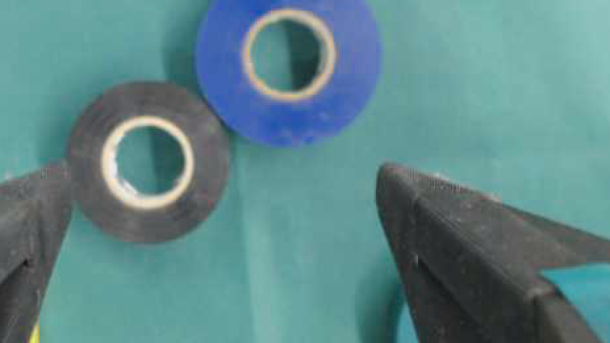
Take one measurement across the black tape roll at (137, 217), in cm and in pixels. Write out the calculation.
Actual size ≈ 6.6 cm
Edge pixels: (148, 82), (148, 242)
Size in pixels = 242 − 82 = 160 px
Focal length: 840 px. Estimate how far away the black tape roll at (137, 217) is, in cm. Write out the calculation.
Depth = focal length × actual size / size in pixels = 840 × 6.6 / 160 = 34.6 cm
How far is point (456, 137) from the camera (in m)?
0.37
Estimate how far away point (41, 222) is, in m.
0.14
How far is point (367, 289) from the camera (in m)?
0.37
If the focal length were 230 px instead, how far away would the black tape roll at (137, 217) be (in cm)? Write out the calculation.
Depth = focal length × actual size / size in pixels = 230 × 6.6 / 160 = 9.5 cm
